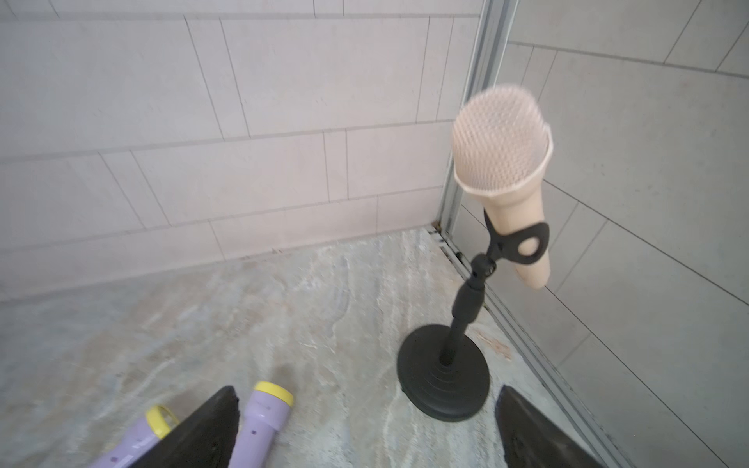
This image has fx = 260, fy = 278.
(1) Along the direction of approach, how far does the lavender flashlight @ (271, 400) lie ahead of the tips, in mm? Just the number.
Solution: 118
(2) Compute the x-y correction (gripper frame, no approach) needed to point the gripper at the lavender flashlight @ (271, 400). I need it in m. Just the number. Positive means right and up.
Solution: [-0.098, -0.170]
